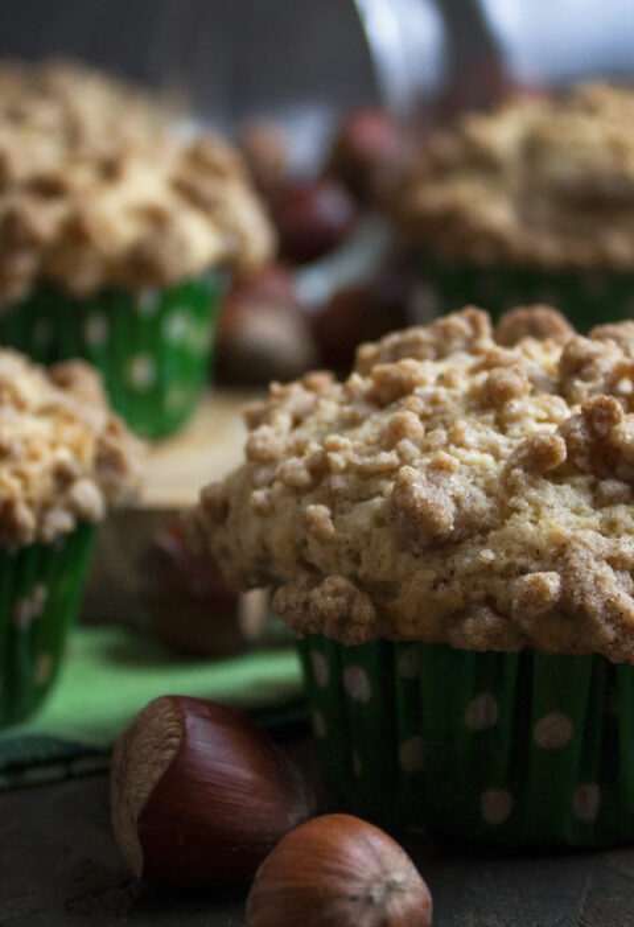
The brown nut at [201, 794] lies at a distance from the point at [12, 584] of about 41 mm.
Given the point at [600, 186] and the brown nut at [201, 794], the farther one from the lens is the point at [600, 186].
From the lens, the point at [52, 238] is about 252 mm away.
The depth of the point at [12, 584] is 214 mm.
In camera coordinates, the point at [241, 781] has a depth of 188 mm.
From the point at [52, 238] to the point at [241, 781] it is 92 mm.
